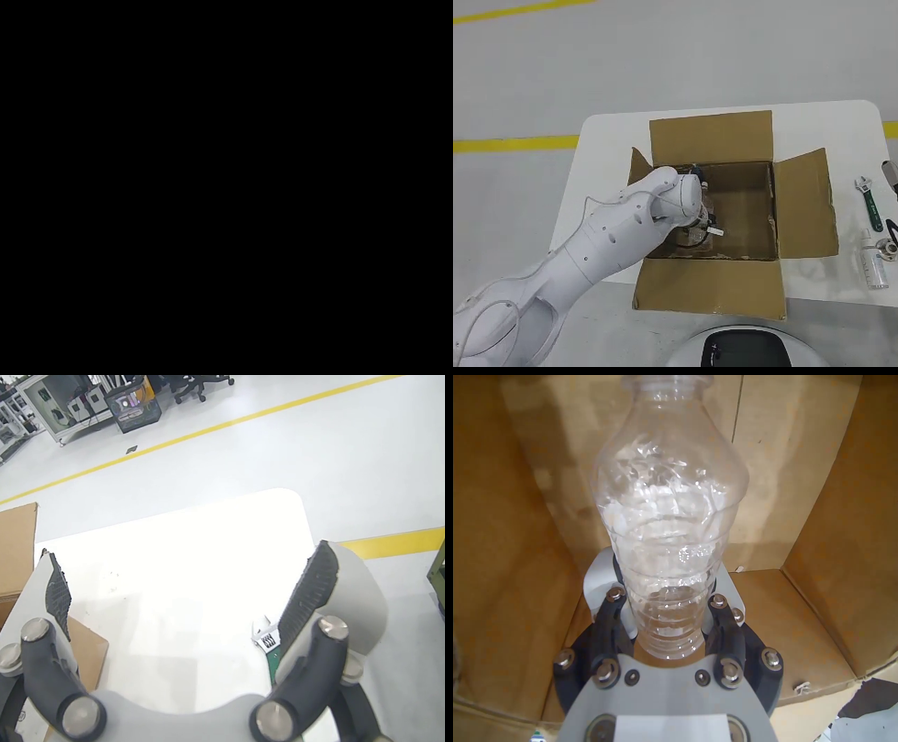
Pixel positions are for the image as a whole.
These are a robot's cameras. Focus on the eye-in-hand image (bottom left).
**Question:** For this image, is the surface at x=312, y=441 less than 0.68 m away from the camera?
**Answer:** no

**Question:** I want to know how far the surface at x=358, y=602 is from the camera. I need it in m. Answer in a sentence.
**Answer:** From where the picture was taken, the surface at x=358, y=602 is about 0.089 m away.

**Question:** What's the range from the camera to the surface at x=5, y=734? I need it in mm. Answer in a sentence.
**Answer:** The z-distance from the camera to the surface at x=5, y=734 is 61 mm.

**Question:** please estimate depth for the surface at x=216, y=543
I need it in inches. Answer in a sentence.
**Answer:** The range from the camera to the surface at x=216, y=543 is 18.1 in.

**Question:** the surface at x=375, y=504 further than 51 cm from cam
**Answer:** yes

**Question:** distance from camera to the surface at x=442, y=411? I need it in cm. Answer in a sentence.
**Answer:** The range from the camera to the surface at x=442, y=411 is 142.3 cm.

